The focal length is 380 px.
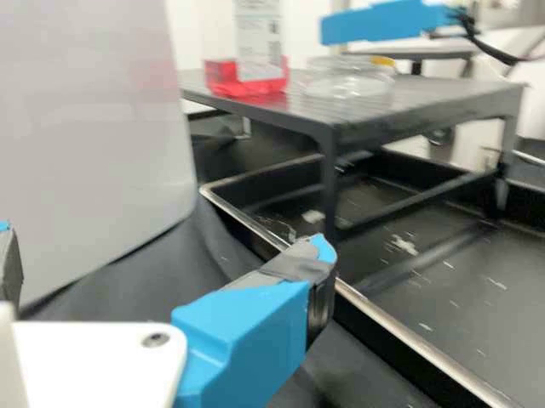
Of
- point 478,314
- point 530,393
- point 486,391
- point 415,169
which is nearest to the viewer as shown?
point 486,391

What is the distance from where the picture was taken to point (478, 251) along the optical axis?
37.5 centimetres

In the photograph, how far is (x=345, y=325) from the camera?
0.925ft

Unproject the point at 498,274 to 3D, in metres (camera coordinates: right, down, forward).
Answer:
(0.202, 0.061, 0.342)

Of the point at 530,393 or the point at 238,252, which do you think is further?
the point at 238,252

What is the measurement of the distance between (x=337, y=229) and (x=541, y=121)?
0.557 meters

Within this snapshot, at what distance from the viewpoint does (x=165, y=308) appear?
1.061 feet

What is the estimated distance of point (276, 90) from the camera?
0.403m

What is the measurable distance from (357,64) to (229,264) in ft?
0.697

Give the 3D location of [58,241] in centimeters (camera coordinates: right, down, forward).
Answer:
(-19.1, 3.3, 34.7)

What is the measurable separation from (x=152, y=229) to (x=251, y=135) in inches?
18.26

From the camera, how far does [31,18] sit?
0.959ft

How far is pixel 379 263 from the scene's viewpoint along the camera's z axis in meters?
0.372

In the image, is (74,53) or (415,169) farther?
(415,169)

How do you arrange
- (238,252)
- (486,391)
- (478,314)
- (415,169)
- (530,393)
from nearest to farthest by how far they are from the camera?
(486,391) < (530,393) < (478,314) < (238,252) < (415,169)

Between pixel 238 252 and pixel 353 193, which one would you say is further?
pixel 353 193

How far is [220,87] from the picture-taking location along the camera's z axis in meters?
0.397

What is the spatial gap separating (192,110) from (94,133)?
17.40 inches

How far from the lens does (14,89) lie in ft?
0.964

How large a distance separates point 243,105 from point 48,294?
24.8cm

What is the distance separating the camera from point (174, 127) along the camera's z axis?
1.380 feet

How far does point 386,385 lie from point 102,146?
12.15 inches

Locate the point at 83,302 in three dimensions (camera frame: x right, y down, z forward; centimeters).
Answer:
(-16.3, 8.5, 33.5)
